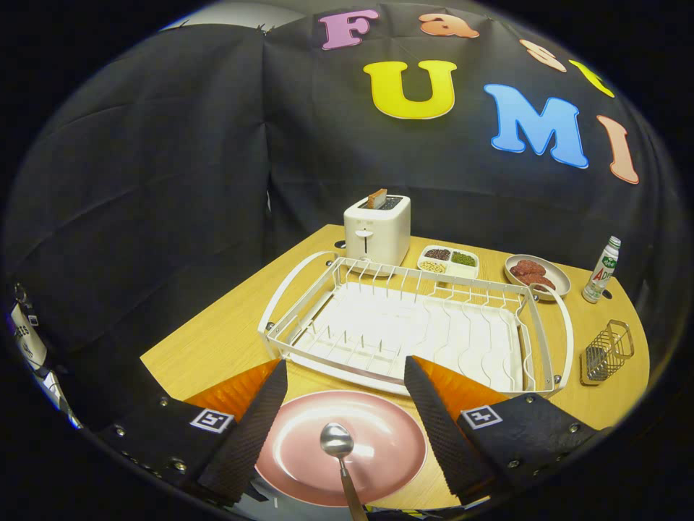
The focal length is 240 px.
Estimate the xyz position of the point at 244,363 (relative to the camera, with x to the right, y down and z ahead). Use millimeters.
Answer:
(-154, 176, 301)

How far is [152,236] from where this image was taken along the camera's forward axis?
1.844 feet

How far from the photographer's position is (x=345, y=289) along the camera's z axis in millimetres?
476

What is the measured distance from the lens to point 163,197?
56.2 centimetres

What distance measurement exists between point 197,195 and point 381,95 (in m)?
0.741

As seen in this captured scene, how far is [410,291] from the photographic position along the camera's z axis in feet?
1.524

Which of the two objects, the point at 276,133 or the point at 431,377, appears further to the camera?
the point at 276,133

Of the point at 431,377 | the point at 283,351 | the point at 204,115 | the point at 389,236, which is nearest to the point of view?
the point at 431,377

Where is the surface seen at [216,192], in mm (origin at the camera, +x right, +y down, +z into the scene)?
(-472, -289, 736)

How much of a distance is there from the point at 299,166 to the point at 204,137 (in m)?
0.404

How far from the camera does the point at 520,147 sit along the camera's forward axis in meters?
0.511

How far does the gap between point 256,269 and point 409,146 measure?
32.86 inches

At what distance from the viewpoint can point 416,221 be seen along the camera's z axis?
31.11 inches

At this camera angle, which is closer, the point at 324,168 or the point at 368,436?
the point at 368,436

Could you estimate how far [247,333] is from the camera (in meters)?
0.372

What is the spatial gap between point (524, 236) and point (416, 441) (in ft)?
2.502

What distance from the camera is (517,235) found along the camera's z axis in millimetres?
643
